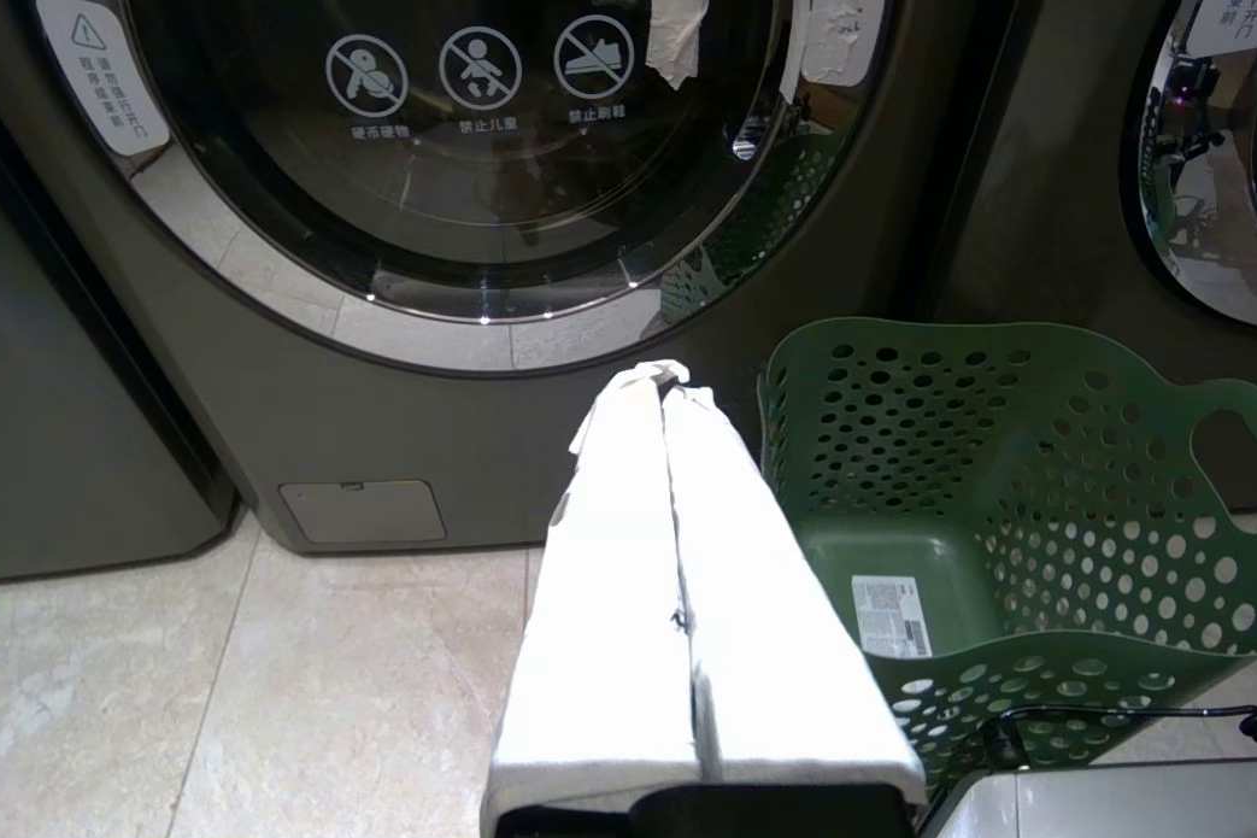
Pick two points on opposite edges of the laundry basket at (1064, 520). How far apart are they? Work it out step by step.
Actual size ≈ 32.2 cm
Endpoints: (976, 326), (1148, 706)
Size in the image = sqrt((1148 - 976)^2 + (706 - 326)^2) = 417 px
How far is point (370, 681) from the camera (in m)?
0.82
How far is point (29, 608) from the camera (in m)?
0.90
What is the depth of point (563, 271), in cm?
63.5
